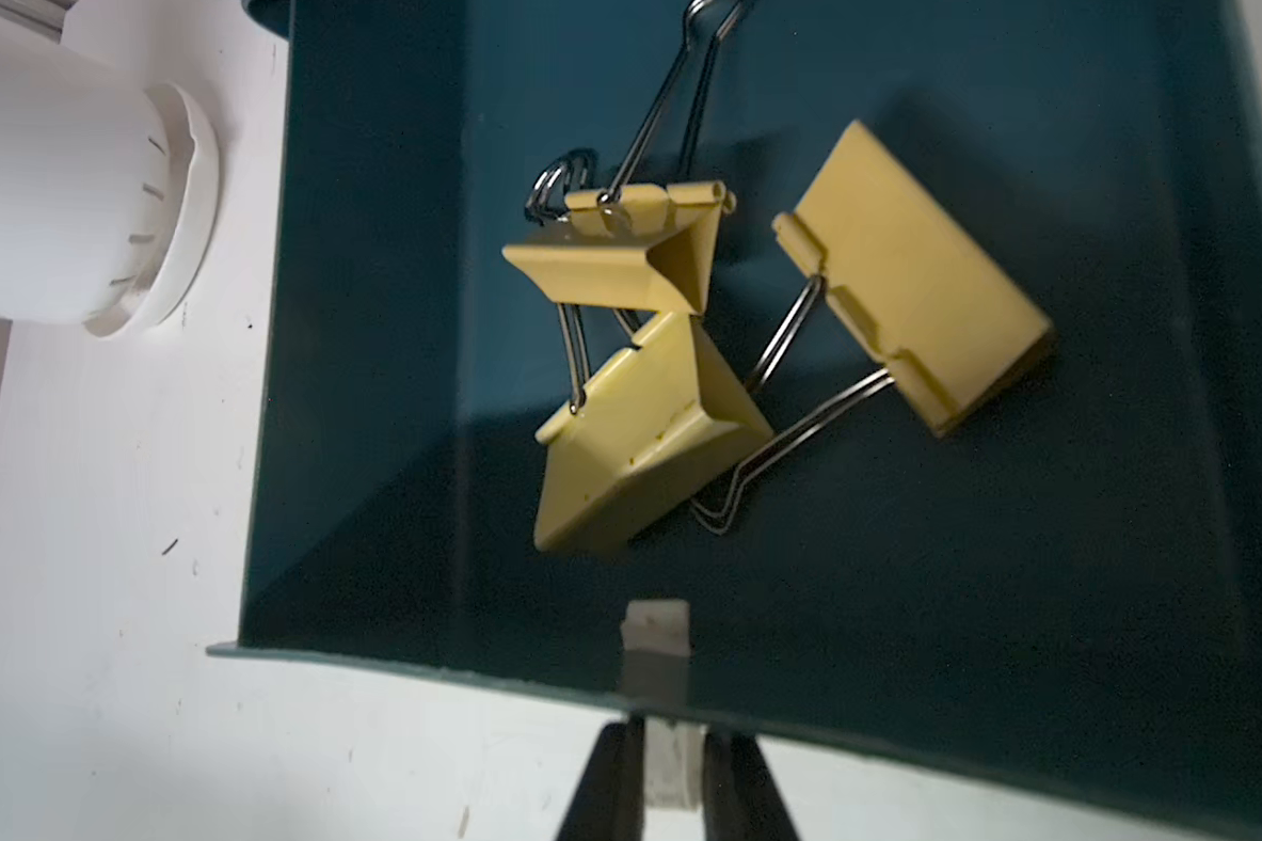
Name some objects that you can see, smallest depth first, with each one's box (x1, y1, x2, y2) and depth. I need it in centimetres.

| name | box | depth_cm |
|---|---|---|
| yellow binder clip | [691, 122, 1053, 534] | 12.4 |
| yellow binder clip | [534, 313, 772, 553] | 14.2 |
| yellow binder clip | [502, 181, 734, 315] | 14.2 |

